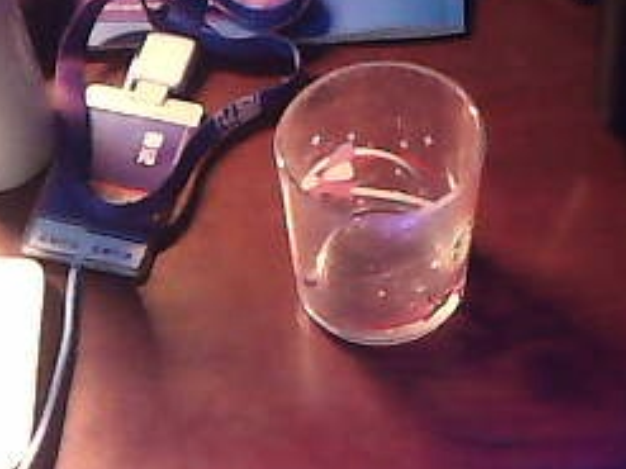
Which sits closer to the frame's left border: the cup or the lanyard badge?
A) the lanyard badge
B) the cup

A)

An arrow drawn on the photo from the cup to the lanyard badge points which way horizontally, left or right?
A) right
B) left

B)

